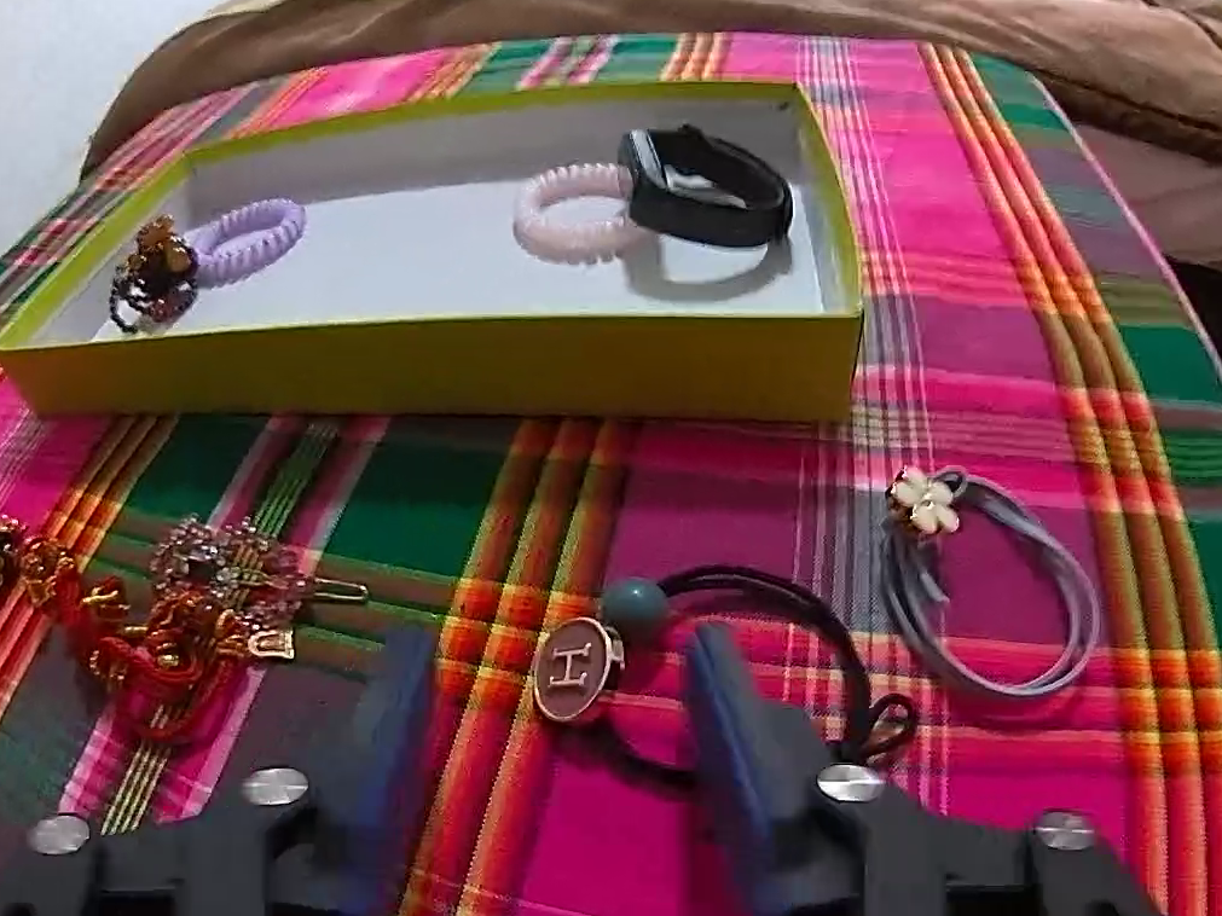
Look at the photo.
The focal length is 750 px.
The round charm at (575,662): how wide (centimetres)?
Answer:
2.0 cm
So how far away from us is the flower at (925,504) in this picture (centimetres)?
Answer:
13.6 cm
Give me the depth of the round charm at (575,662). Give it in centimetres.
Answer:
13.2 cm
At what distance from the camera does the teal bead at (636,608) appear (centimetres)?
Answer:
13.7 cm
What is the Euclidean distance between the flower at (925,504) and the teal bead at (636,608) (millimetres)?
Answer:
62 mm
